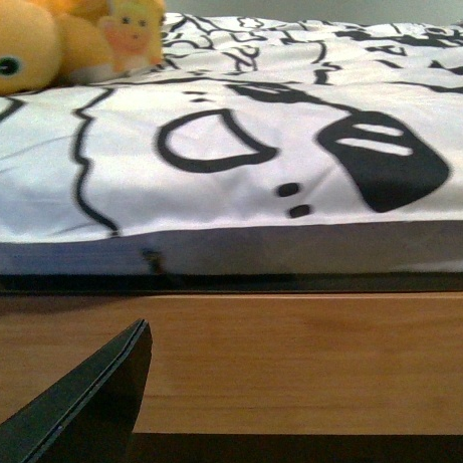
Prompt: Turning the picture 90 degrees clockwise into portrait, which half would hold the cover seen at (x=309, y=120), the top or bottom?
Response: bottom

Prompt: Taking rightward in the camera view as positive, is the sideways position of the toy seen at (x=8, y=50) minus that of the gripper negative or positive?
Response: negative

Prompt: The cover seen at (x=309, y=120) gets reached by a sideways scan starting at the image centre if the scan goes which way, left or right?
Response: right

